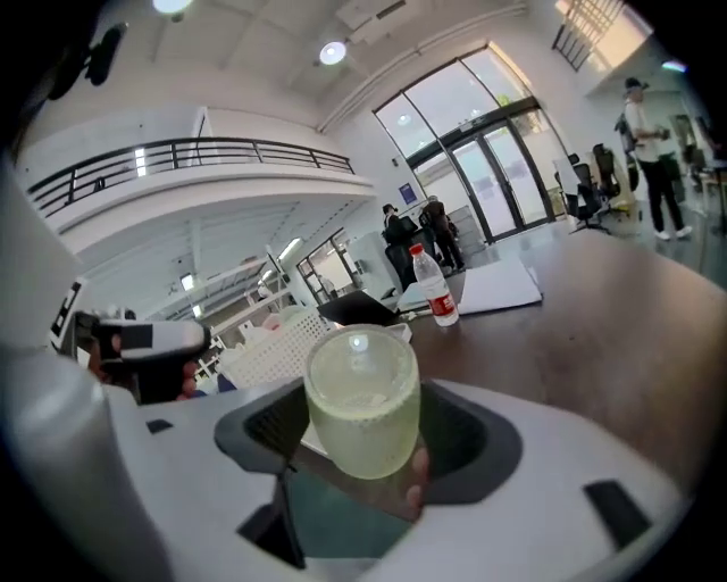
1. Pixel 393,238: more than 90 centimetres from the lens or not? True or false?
True
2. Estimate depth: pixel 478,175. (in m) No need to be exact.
2.83 metres
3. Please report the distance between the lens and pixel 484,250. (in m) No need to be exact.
3.25 metres
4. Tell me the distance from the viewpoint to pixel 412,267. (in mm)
1634 millimetres
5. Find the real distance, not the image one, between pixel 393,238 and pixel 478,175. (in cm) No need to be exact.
316 centimetres
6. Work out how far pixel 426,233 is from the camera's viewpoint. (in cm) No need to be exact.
147 centimetres
